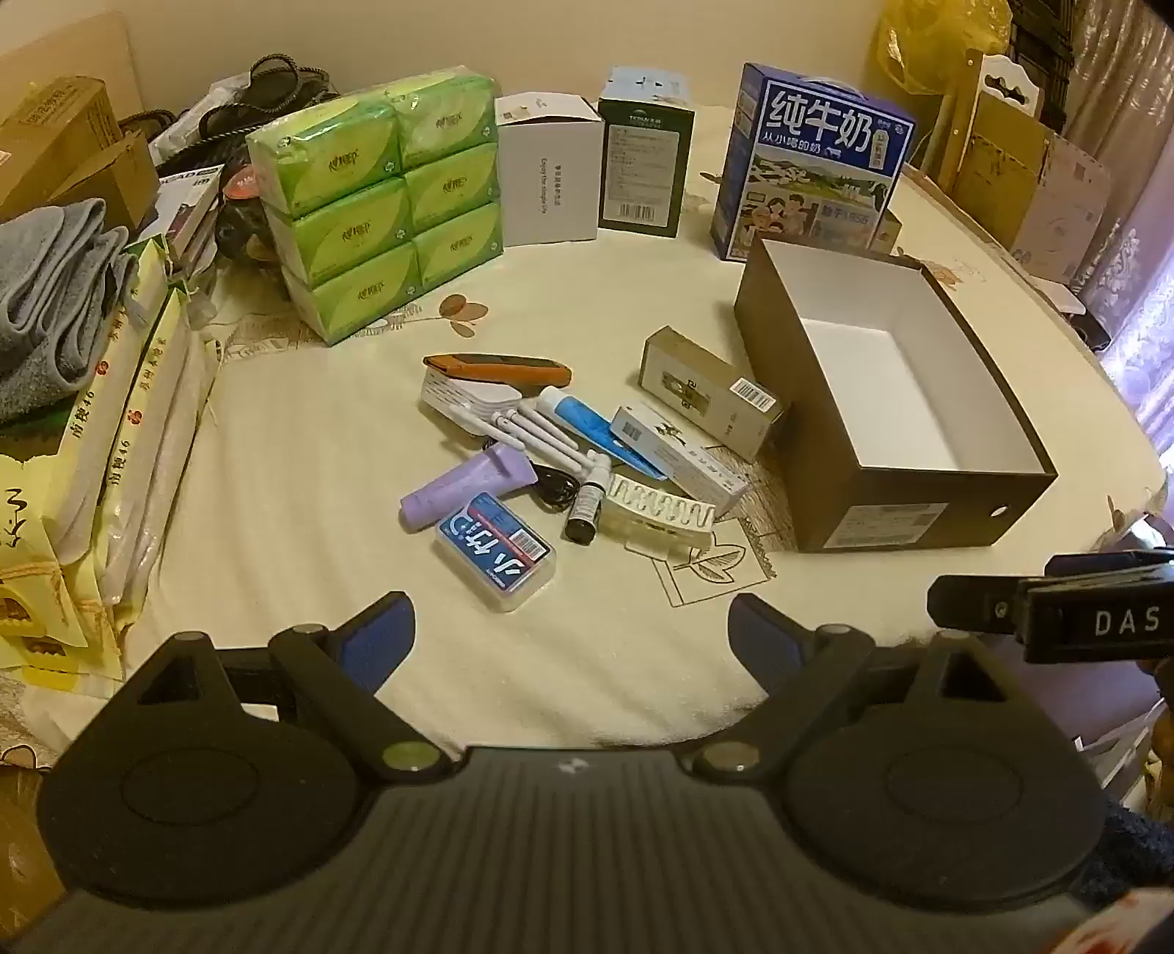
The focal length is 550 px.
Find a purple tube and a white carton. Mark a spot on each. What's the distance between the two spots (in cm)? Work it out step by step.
Purple tube: pixel (499, 468), depth ≈ 45.0 cm
White carton: pixel (548, 133), depth ≈ 58.7 cm
Offset across the image ≈ 41.3 cm
Depth offset = 58.7 - 45.0 = 13.7 cm
Distance = √(offset across the image² + depth offset²) = √(41.3² + 13.7²) = 43.5 cm
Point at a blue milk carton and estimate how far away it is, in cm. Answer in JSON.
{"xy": [817, 150], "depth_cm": 56.8}
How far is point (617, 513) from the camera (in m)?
0.42
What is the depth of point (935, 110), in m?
1.09
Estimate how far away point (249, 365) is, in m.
0.56
